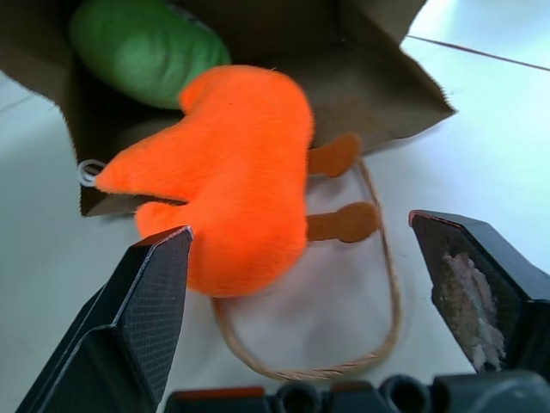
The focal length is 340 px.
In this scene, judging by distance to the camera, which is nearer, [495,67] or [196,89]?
[196,89]

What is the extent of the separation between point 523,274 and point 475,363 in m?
0.02

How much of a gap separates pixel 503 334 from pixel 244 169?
0.09m

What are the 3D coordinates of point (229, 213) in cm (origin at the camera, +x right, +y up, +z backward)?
(-1.3, -0.3, -11.5)

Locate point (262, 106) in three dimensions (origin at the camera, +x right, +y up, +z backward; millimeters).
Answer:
(-3, 40, -141)

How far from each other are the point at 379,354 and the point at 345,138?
0.09 metres

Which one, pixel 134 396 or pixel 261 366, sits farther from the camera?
pixel 261 366

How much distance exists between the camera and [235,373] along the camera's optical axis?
0.413ft

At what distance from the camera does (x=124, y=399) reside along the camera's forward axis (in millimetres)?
64

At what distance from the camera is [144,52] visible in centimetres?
18.2

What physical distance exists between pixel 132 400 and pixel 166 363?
0.01 metres

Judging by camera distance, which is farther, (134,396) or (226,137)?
(226,137)

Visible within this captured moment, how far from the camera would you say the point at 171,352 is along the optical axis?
0.264 ft

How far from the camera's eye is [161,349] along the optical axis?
2.95 inches

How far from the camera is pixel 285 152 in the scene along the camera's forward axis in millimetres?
139

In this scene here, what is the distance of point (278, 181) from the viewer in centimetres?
12.6

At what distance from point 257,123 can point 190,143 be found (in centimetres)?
2.8

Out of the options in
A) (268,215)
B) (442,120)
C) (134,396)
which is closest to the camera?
(134,396)

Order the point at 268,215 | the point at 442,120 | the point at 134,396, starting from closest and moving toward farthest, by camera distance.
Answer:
the point at 134,396, the point at 268,215, the point at 442,120

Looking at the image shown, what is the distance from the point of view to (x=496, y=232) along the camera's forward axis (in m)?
0.07

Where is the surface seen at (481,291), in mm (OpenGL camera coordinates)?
(43, -18, -69)

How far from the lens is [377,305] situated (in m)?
0.13
